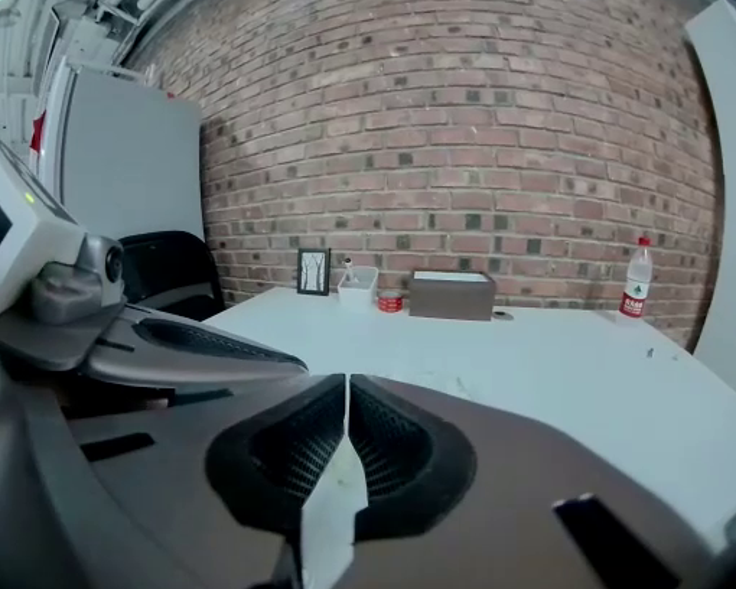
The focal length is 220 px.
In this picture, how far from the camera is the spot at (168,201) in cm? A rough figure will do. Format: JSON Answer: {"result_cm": 52}
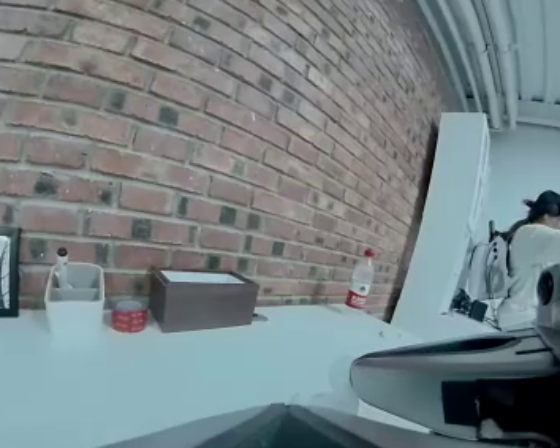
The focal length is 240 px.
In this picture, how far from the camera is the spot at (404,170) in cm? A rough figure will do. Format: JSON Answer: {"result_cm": 112}
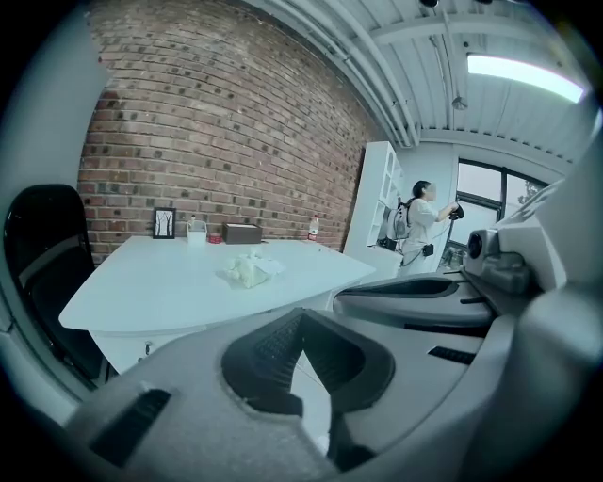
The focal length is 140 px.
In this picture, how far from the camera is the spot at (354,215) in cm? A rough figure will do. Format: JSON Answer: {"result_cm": 146}
